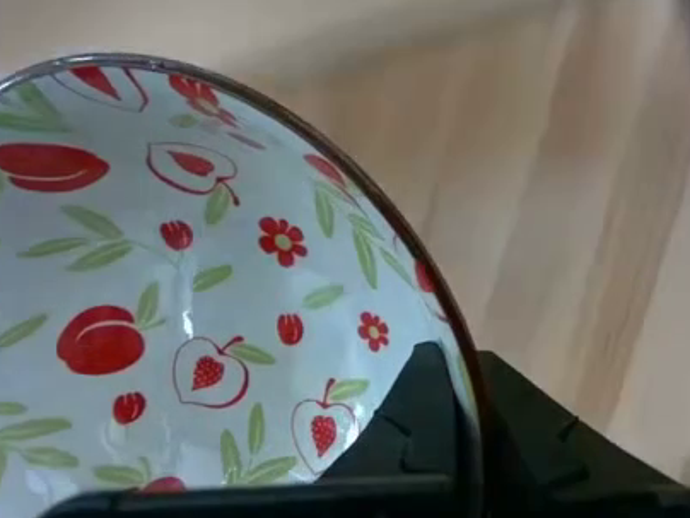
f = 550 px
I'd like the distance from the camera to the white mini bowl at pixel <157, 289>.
161 mm

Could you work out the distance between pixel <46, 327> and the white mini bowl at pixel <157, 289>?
30 mm

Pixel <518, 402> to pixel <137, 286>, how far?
117 mm

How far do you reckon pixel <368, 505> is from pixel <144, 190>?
129 mm

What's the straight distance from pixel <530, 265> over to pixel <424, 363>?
211 mm

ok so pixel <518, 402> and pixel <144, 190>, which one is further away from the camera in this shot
pixel <144, 190>

